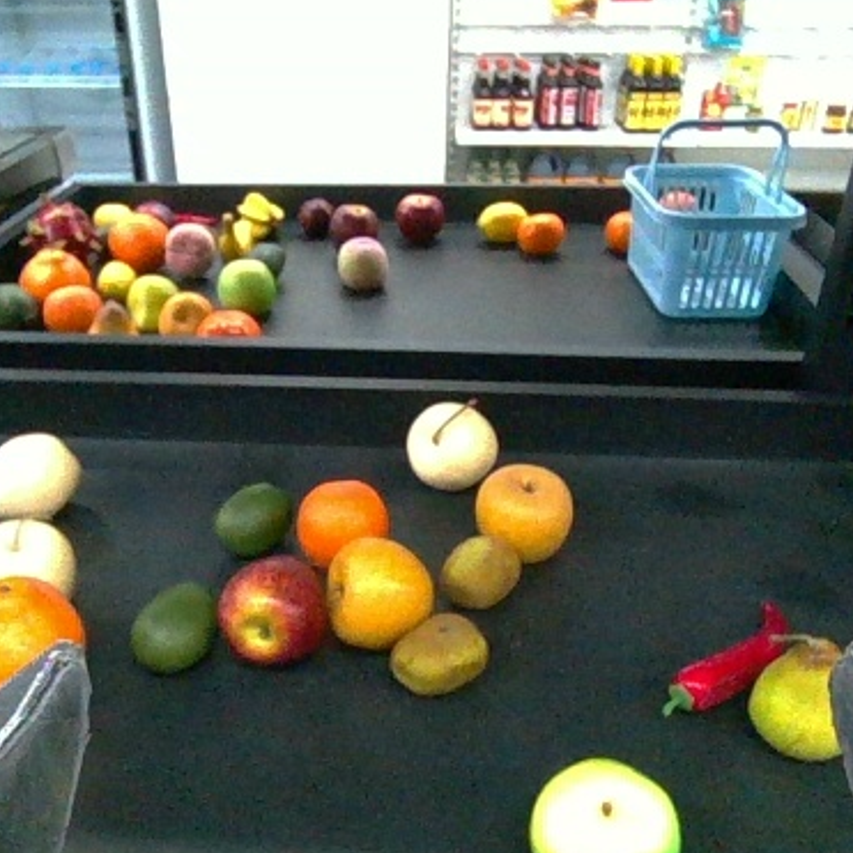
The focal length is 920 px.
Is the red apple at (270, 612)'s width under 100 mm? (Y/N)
Y.
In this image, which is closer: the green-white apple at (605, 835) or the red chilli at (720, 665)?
The green-white apple.
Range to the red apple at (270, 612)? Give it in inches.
26.0 in.
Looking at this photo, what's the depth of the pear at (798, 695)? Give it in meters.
0.592 m.
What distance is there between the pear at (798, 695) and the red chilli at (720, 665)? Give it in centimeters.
7.1 cm.
